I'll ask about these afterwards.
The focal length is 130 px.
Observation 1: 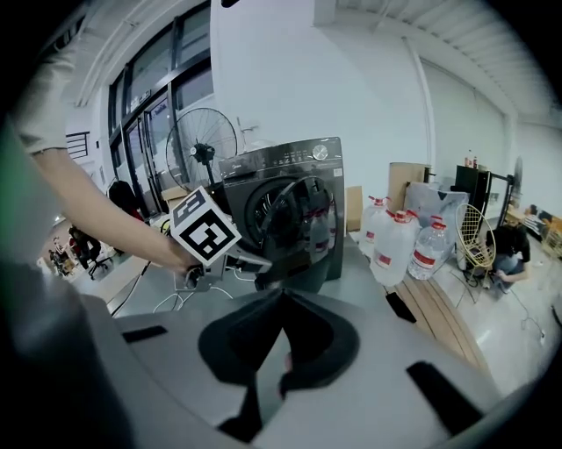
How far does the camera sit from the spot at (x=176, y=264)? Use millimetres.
162 mm
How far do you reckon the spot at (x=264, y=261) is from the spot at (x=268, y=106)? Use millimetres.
1443 mm
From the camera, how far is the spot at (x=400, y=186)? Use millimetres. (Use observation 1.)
1159 mm
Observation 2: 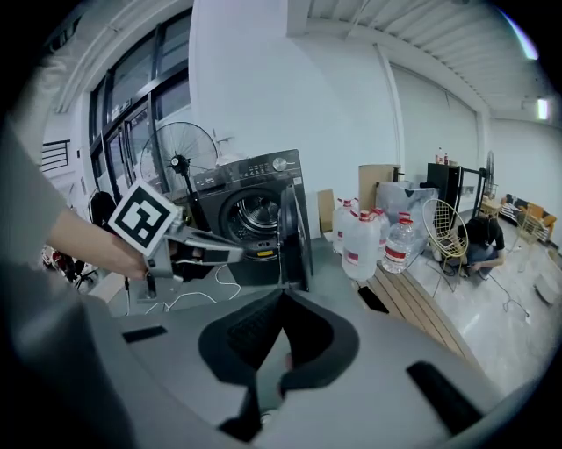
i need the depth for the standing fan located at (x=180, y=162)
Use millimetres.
1000 mm
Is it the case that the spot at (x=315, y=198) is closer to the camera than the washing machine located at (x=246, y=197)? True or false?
false
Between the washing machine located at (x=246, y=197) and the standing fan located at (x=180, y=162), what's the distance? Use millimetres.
943 mm
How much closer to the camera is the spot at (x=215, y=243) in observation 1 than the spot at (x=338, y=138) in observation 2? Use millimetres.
1042 mm
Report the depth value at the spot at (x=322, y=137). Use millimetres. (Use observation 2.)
1201 mm
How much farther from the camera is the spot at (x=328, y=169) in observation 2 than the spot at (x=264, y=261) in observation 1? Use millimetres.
1091 mm
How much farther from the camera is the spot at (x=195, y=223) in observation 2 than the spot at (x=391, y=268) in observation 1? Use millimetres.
993 mm
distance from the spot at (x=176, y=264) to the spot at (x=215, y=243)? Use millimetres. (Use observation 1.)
80 mm
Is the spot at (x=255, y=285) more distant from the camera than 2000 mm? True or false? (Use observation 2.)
false
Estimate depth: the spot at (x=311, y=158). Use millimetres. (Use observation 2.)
1291 mm
